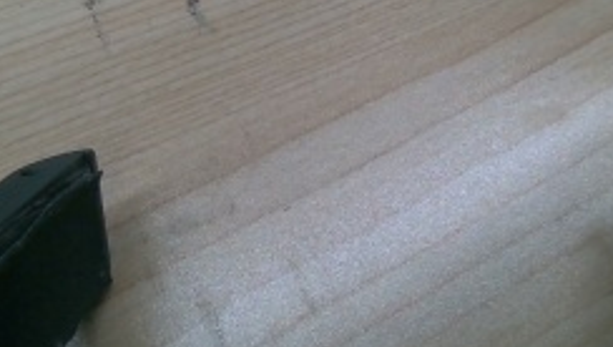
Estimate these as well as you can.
* **foreground pick, point (56, 338) vs point (496, 126):** point (56, 338)
* **point (498, 194) range from camera (meters):** 0.111
* **camera depth of point (154, 61) (meters):** 0.123
